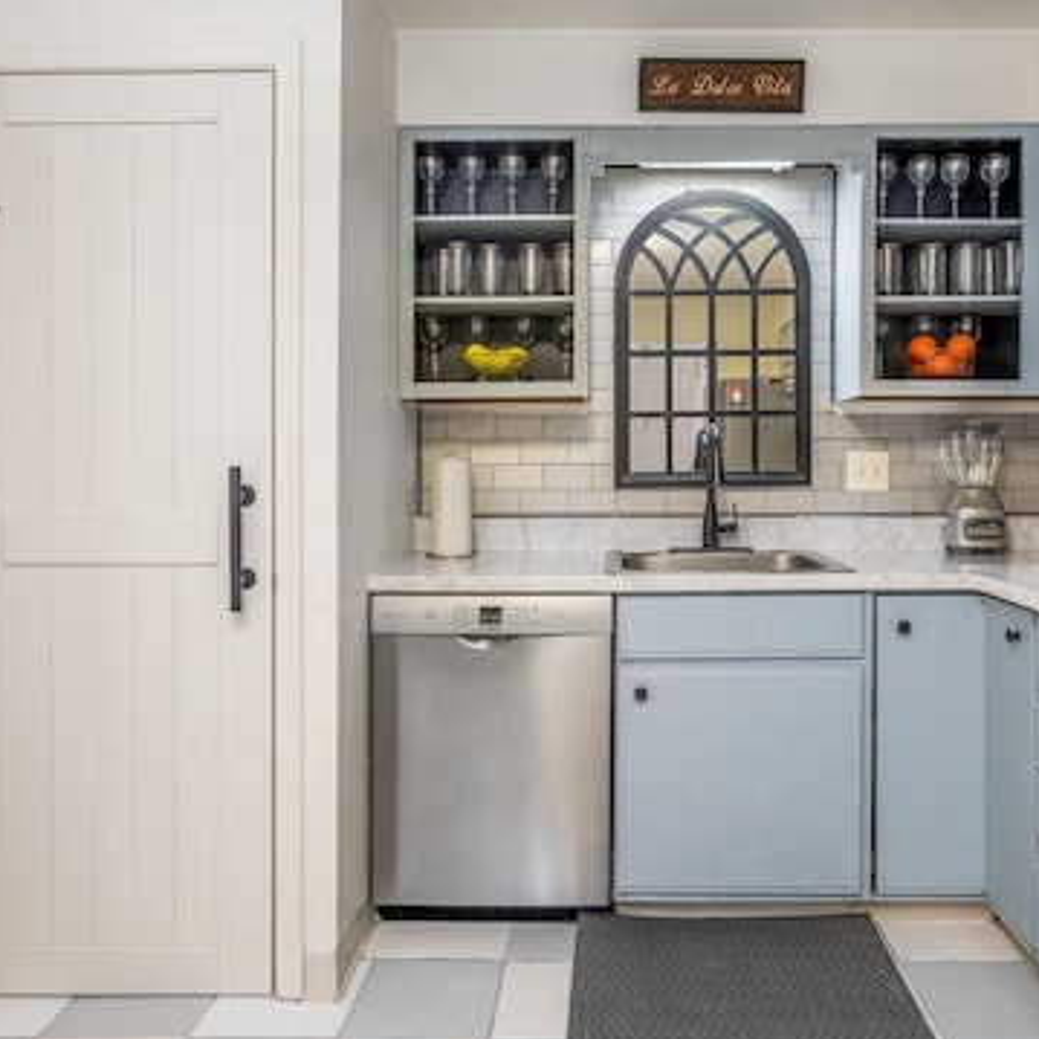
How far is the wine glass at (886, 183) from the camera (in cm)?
292.4
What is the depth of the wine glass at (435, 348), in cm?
293.0
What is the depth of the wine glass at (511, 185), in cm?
288.9
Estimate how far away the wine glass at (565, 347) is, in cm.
301.0
